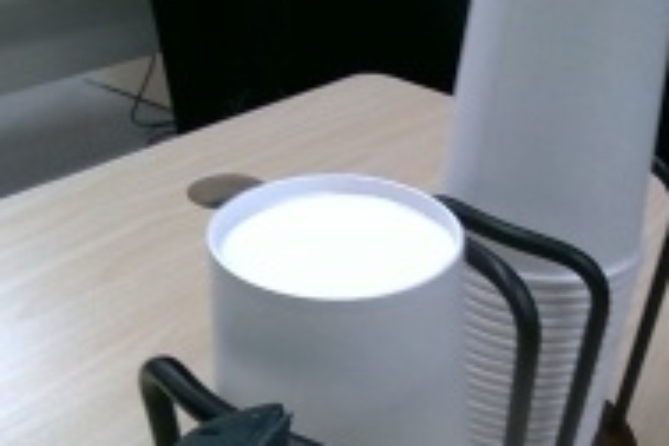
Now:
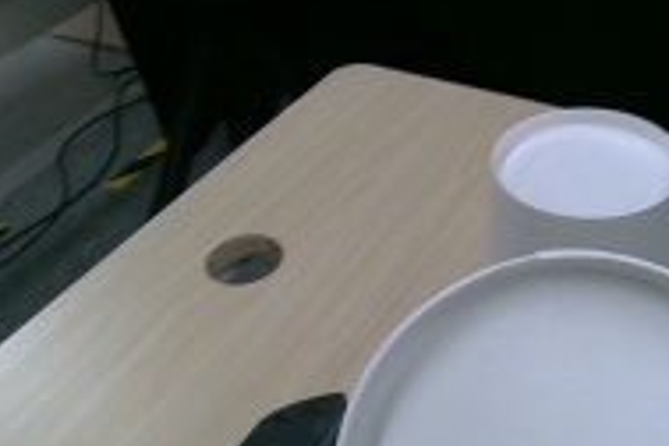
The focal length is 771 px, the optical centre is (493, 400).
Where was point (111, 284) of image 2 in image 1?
[85, 190]
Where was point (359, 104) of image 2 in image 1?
[372, 101]
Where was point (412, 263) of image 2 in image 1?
hidden
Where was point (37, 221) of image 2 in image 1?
hidden
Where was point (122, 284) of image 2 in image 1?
[96, 192]
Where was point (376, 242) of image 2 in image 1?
hidden
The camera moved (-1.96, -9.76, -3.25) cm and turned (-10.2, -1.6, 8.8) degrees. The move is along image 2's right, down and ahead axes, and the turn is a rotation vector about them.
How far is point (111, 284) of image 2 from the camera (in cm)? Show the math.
In image 1: (85, 190)
Lens distortion: small
With the camera's turn undone = (85, 190) rotated by (10.2, 1.6, -8.8) degrees = (50, 107)
Shift in y = 107 - 284 = -177 px
Pixels from centre = 107 - 400 = -293 px
Depth = (focal length * move down - pixels from centre * move ahead) / shift = (771 * (-9.76) - (-293) * (-3.25)) / (-177) = (-7524.96 - 952.25) / (-177) = -8477.21 / (-177) = 47.9 cm
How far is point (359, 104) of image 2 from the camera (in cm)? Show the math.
In image 1: (372, 101)
Lens distortion: small
With the camera's turn undone = (372, 101) rotated by (10.2, 1.6, -8.8) degrees = (325, -45)
Shift in y = -45 - 104 = -149 px
Pixels from centre = -45 - 400 = -445 px
Depth = (focal length * move down - pixels from centre * move ahead) / shift = (771 * (-9.76) - (-445) * (-3.25)) / (-149) = (-7524.96 - 1446.25) / (-149) = -8971.21 / (-149) = 60.2 cm
